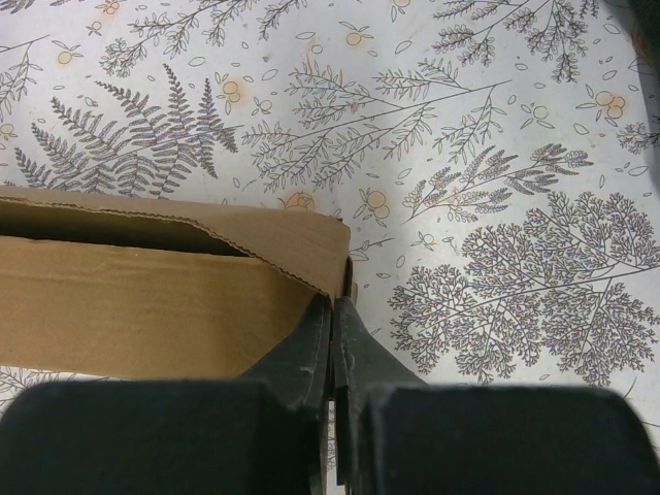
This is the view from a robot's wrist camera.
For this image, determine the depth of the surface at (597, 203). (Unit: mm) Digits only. 246
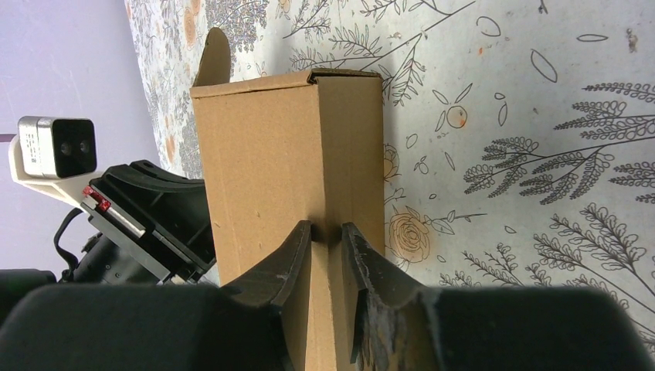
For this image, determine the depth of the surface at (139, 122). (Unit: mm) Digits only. 710
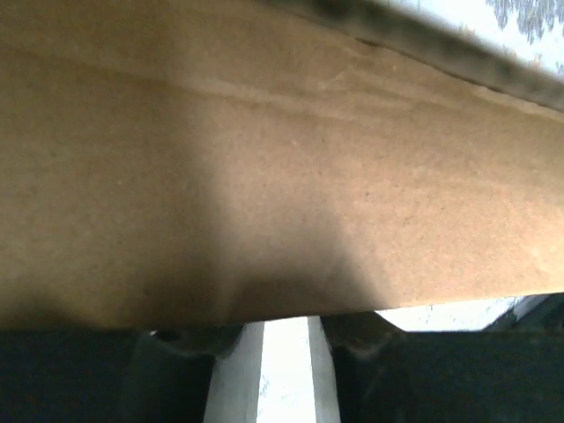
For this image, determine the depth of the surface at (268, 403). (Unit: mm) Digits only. 166
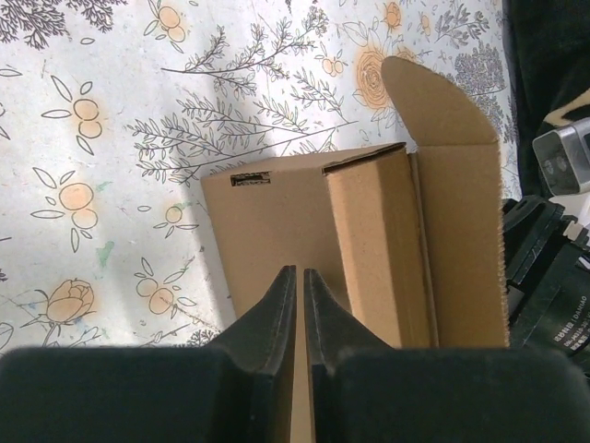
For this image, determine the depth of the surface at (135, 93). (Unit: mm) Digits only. 182
